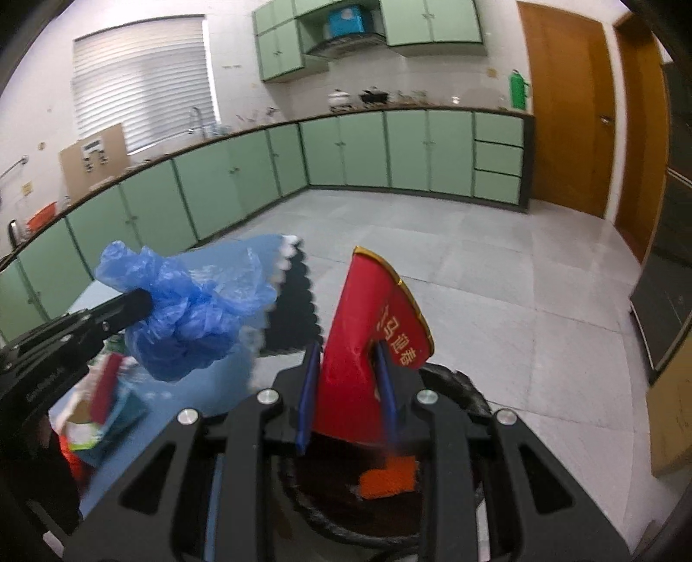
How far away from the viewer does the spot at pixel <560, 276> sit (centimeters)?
~101.8 cm

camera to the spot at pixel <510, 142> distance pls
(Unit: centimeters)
~141.9 cm

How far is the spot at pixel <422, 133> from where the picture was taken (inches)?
~68.9 in

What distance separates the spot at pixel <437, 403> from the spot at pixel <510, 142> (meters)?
~2.027 m

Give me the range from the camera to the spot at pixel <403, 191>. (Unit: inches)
~83.8 in

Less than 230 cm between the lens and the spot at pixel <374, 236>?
Yep

